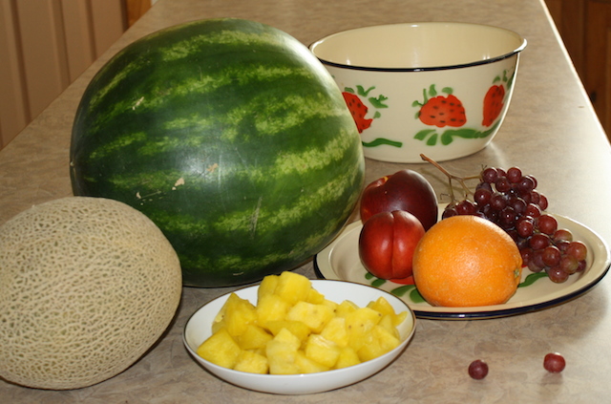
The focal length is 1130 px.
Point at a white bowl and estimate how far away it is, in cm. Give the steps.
Location: (310, 379)
Edges: (190, 352), (413, 331)
Size in pixels = √((413 - 190)² + (352 - 331)²) = 224 px
Physical size ≈ 15.7 cm
Distance = focal length · physical size / size in pixels = 1130 · 15.7 / 224 = 79.2 cm
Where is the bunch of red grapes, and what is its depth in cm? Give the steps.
Location: (525, 223)
Edges: (479, 182), (582, 270)
Size in pixels = √((582 - 479)² + (270 - 182)²) = 135 px
Physical size ≈ 11.9 cm
Distance = focal length · physical size / size in pixels = 1130 · 11.9 / 135 = 99.6 cm
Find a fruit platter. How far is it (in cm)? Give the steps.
Location: (446, 265)
Edges: (328, 244), (609, 256)
Size in pixels = √((609 - 328)² + (256 - 244)²) = 281 px
Physical size ≈ 23.4 cm
Distance = focal length · physical size / size in pixels = 1130 · 23.4 / 281 = 94.1 cm
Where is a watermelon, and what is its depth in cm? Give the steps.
Location: (221, 147)
Edges: (90, 84), (350, 210)
Size in pixels = √((350 - 90)² + (210 - 84)²) = 289 px
Physical size ≈ 22.6 cm
Distance = focal length · physical size / size in pixels = 1130 · 22.6 / 289 = 88.4 cm
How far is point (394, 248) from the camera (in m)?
0.938
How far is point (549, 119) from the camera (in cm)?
132.7
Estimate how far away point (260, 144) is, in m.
0.868
